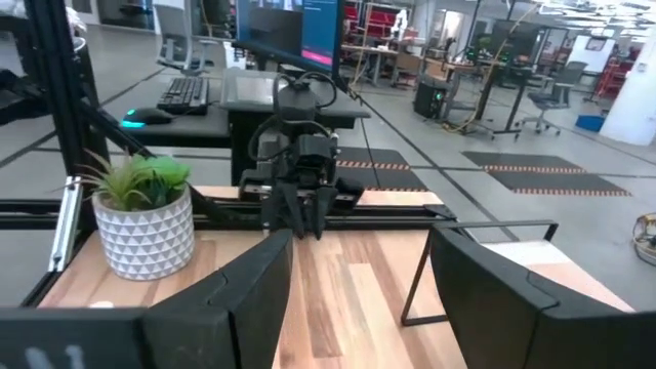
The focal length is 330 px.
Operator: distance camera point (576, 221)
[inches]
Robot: Roughly 103.2 in
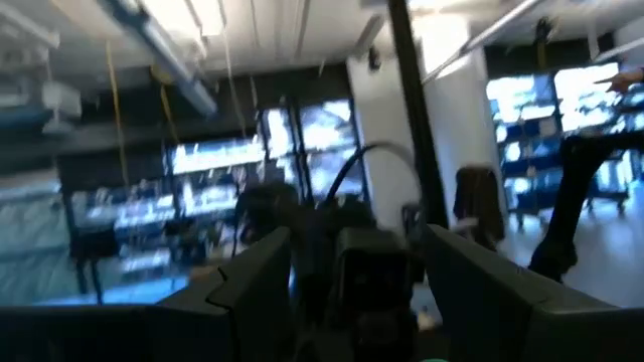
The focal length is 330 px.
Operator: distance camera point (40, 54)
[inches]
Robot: Roughly 124.6 in
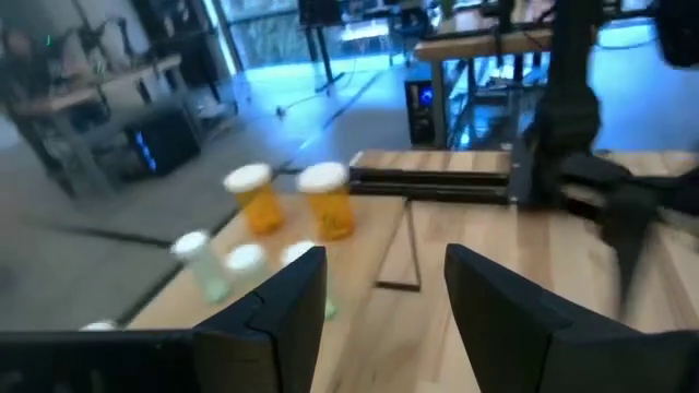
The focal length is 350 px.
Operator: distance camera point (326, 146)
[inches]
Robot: Roughly 113.4 in
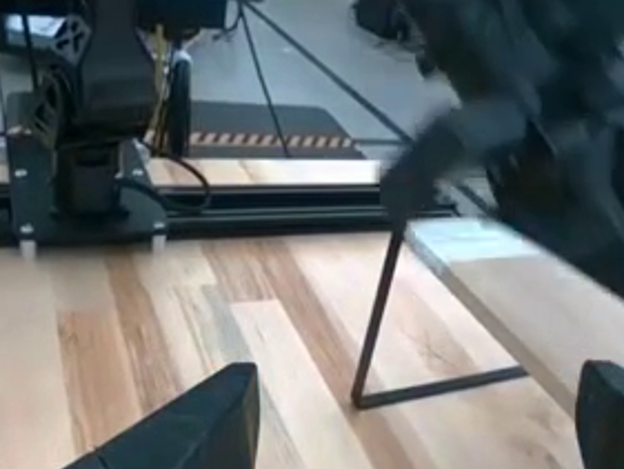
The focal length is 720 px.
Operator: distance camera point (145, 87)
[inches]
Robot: Roughly 23.0 in
